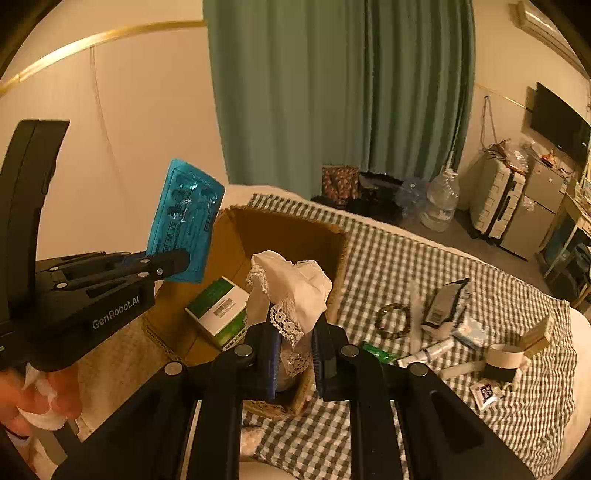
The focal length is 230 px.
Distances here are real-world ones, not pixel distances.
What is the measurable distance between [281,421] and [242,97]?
34.79 inches

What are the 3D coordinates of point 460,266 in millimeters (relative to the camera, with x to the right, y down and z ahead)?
(383, 44, 425)

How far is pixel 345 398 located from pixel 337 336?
0.028 metres

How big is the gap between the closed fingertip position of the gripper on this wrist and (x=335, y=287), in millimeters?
151

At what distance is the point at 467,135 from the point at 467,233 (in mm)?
797

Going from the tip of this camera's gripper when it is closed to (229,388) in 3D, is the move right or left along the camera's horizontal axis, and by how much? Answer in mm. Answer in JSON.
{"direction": "left", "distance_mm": 21}

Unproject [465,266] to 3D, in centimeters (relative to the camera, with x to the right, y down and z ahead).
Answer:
(39.7, 4.4, 42.2)

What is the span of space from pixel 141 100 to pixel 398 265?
0.679m

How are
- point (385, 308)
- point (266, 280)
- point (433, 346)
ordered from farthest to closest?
1. point (385, 308)
2. point (433, 346)
3. point (266, 280)

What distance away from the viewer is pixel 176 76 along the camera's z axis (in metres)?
0.377

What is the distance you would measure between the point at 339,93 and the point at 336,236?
1366mm

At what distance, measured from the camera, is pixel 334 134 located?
4.676 feet

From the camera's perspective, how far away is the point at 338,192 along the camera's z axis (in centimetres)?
162.8

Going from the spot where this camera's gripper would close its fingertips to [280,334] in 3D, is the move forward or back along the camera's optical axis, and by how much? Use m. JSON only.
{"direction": "back", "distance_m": 0.035}

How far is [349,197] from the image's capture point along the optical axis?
1.627m

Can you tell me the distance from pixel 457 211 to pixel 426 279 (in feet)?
5.460

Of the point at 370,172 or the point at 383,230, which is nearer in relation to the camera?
the point at 383,230

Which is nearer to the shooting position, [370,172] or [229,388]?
[229,388]

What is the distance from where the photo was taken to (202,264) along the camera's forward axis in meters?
0.206

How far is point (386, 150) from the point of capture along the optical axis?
181.5 cm

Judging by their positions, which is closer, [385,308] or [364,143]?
[385,308]

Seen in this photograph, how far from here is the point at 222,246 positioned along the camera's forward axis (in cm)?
40.4

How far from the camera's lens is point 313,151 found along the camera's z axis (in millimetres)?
1212

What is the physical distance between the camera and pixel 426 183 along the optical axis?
149.6cm

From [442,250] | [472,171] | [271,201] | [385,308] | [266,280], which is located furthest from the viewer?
[472,171]

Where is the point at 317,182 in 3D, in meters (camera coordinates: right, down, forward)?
(0.146, -0.421, 1.431)

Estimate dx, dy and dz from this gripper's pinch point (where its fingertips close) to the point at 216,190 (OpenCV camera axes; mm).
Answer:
(-75, -89, 71)
